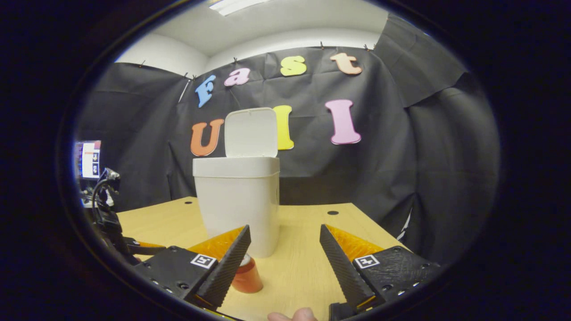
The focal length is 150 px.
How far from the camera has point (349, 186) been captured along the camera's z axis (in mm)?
740

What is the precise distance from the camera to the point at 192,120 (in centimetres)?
96.4

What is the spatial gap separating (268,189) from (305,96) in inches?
29.38

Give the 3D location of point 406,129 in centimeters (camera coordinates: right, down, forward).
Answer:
(70.0, -24.9, 59.3)

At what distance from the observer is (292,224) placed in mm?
549

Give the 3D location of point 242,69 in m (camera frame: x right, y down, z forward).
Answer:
(-0.401, -0.965, 0.908)

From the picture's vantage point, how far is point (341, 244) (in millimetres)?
97

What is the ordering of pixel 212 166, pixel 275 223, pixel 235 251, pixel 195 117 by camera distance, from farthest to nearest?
1. pixel 195 117
2. pixel 275 223
3. pixel 212 166
4. pixel 235 251

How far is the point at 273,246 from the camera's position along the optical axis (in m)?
0.339

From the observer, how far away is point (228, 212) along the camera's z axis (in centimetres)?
28.4

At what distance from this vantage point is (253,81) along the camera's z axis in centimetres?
87.2

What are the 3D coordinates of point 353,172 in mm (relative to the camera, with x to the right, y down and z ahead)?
(359, 35, 725)

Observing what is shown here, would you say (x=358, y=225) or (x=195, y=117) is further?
(x=195, y=117)

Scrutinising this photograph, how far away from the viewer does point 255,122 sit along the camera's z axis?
1.505ft

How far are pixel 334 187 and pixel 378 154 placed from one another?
0.329 meters

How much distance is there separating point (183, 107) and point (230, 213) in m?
1.394

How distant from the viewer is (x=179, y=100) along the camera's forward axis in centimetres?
100.4

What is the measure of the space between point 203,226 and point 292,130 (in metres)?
0.718

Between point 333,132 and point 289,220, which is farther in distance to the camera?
point 333,132

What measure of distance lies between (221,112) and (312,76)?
71.5 centimetres

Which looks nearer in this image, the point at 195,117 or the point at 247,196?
the point at 247,196

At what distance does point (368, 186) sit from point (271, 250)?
63.9 centimetres

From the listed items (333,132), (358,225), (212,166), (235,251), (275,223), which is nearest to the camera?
(235,251)
